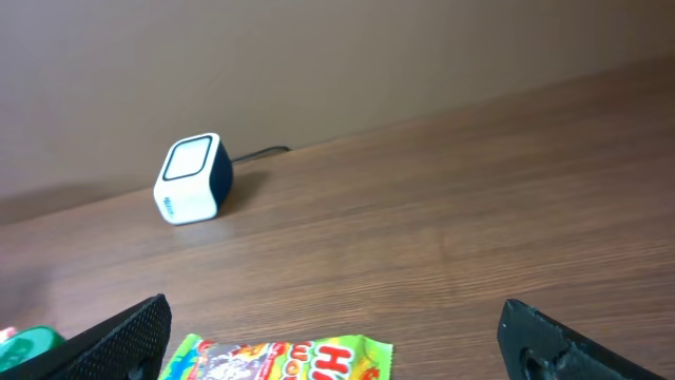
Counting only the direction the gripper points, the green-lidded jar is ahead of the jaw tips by 0.103 meters.
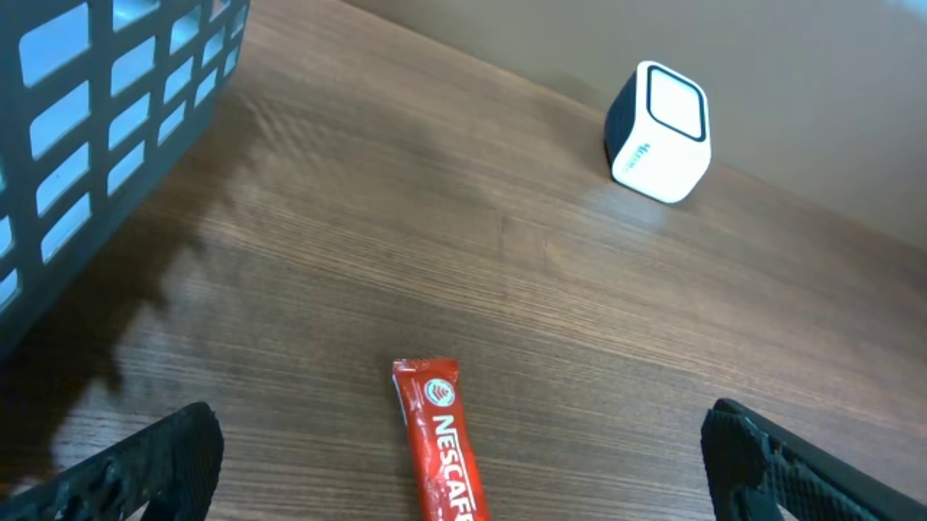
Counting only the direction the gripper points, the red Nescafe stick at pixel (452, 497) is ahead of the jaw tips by 0.056 meters.
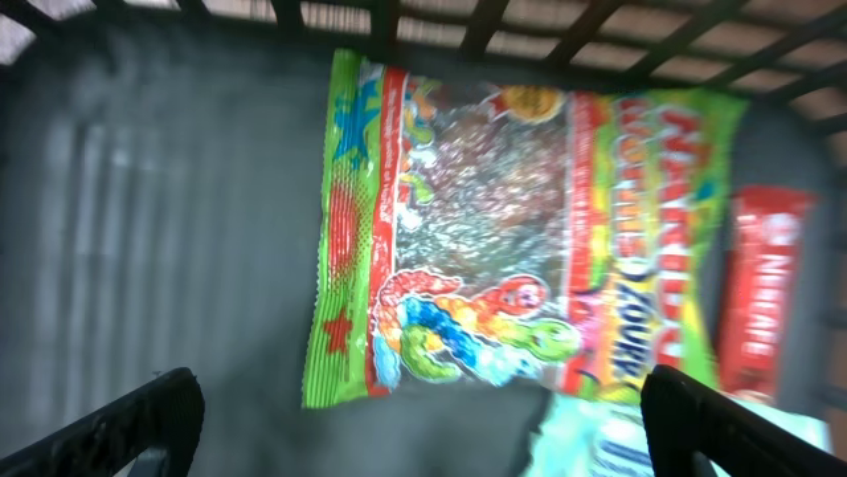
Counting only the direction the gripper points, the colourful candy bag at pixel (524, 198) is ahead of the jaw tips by 0.085 meters.
